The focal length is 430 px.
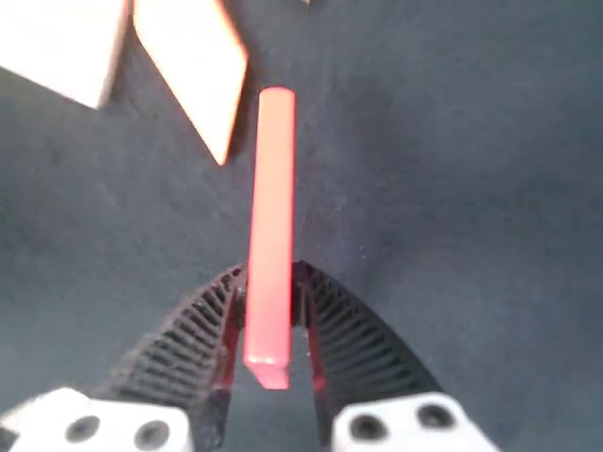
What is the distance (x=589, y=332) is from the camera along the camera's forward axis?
0.185 metres

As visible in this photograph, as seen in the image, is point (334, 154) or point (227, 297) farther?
point (334, 154)

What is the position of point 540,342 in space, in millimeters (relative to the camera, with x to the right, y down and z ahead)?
(107, 54, 188)

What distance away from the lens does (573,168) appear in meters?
0.153

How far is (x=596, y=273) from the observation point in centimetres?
17.2

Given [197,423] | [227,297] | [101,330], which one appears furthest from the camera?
[101,330]

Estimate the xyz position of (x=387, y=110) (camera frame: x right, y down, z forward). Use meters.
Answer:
(0.031, -0.037, 0.147)

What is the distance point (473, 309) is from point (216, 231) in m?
0.113

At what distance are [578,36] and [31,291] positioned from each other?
0.742 feet

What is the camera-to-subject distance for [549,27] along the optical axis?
13.4 cm

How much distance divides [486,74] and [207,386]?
126mm

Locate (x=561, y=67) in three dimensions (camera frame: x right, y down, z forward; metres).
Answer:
(0.086, -0.049, 0.139)

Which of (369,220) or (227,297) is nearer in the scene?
(227,297)

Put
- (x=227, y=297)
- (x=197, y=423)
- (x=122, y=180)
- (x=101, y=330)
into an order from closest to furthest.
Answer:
1. (x=197, y=423)
2. (x=227, y=297)
3. (x=122, y=180)
4. (x=101, y=330)

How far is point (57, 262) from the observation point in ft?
0.583

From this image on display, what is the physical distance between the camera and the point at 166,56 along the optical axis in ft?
0.451

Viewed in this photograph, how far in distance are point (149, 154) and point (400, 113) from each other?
91 mm

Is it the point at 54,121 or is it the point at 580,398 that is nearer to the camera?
the point at 54,121

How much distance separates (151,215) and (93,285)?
44mm

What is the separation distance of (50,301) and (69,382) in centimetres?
4.7

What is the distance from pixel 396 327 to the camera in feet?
0.618

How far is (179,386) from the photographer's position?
8.4 cm

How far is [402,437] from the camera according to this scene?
0.238ft
